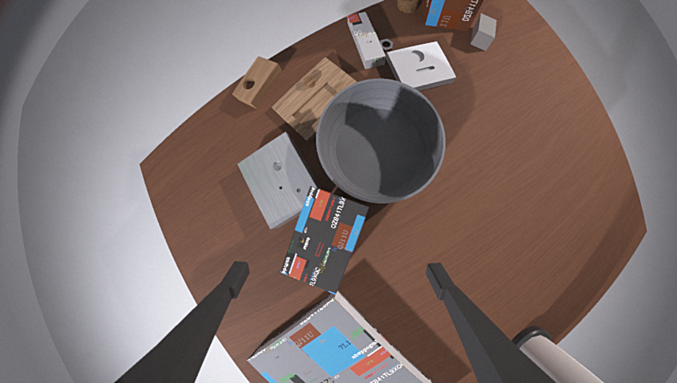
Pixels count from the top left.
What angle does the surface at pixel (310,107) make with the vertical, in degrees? 89 degrees
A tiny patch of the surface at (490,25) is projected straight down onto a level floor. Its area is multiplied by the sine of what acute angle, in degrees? 90 degrees
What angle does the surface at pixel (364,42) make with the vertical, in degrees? 89 degrees
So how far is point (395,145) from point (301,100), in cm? 14.3 cm
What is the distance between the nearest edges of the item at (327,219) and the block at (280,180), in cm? 0.4 cm
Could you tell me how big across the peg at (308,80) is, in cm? 1.5 cm
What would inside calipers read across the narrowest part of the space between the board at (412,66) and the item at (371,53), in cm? 0.6 cm
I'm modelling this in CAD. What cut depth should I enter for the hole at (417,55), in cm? 0.6 cm
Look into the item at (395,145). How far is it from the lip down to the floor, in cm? 5.8 cm
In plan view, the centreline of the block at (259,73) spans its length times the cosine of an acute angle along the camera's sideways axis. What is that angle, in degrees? 60 degrees
